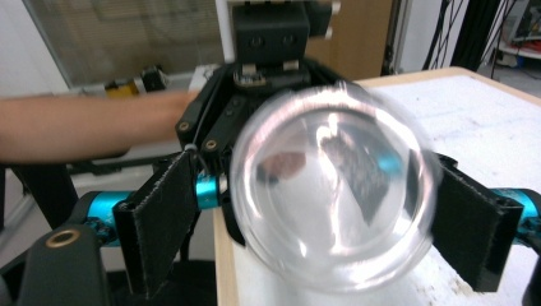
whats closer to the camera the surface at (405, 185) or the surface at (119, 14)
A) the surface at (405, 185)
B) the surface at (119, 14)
A
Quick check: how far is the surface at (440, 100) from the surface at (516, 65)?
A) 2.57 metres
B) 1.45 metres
A
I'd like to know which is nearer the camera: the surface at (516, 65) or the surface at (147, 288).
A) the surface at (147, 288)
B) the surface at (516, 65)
A
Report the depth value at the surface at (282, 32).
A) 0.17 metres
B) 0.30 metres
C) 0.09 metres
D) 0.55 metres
A
